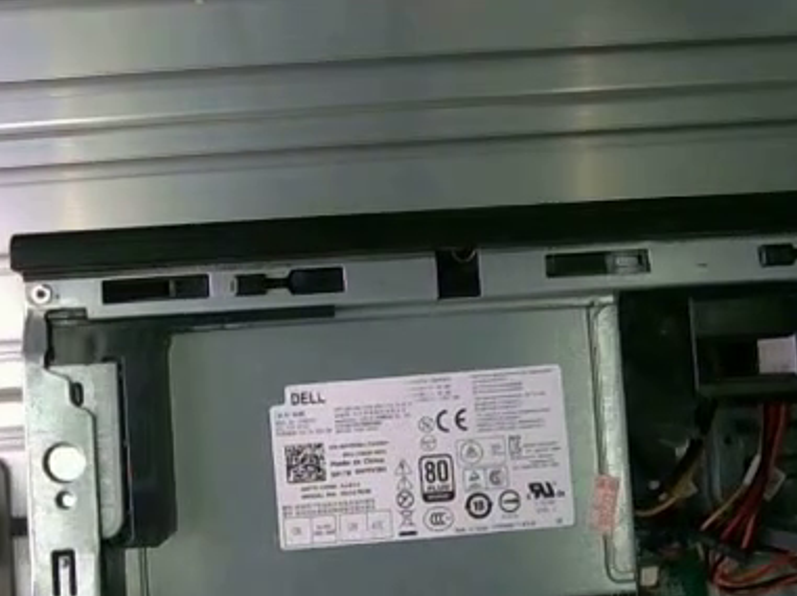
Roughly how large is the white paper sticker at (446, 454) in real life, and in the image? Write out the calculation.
Actual size: about 7.8 cm
Edges: (274, 469), (568, 445)
Size in the image = sqrt((568 - 274)^2 + (469 - 445)^2) = 295 px
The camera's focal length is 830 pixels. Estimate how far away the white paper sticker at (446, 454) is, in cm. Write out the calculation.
Depth = focal length * actual size / size in the image = 830 * 7.8 / 295 = 21.9 cm
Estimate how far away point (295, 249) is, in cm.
20.8
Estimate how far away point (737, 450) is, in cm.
36.4
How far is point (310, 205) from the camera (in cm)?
38.0
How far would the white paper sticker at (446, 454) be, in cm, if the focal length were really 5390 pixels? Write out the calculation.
Depth = focal length * actual size / size in the image = 5390 * 7.8 / 295 = 142.5 cm
